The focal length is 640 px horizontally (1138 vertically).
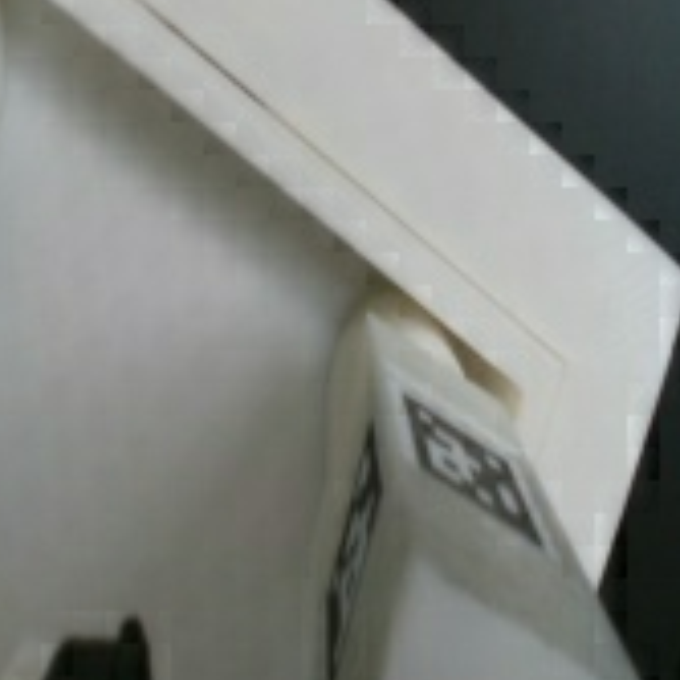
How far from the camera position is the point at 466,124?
0.129 m

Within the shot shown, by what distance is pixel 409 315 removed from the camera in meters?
0.140

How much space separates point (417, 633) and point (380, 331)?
5.9 centimetres

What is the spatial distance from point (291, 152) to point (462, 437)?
4.7cm

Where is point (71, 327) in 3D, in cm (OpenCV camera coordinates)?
(-6.4, -0.2, 15.7)

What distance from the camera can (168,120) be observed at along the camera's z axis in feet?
0.499

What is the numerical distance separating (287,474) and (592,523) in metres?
0.073

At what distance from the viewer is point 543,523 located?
0.101 meters

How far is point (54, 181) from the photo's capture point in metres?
0.153

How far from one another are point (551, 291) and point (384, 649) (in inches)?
2.98

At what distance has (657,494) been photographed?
0.555 feet

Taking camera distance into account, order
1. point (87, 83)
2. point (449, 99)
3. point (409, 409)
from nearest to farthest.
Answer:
point (409, 409) → point (449, 99) → point (87, 83)

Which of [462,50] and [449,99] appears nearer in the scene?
[449,99]

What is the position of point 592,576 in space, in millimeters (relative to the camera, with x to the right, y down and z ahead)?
(56, 30, 141)

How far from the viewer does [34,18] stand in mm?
148

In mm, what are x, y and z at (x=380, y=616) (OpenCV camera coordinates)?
(5, 18, 75)

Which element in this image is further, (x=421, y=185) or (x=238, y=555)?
(x=238, y=555)

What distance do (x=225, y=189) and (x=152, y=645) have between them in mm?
69

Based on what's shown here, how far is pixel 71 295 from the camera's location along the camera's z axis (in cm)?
15.6

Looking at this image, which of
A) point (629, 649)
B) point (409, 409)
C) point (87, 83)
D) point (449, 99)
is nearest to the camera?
point (409, 409)

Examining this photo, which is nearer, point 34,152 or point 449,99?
point 449,99

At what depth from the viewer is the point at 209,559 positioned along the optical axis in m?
0.166

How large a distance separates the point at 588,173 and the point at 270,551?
0.097 meters
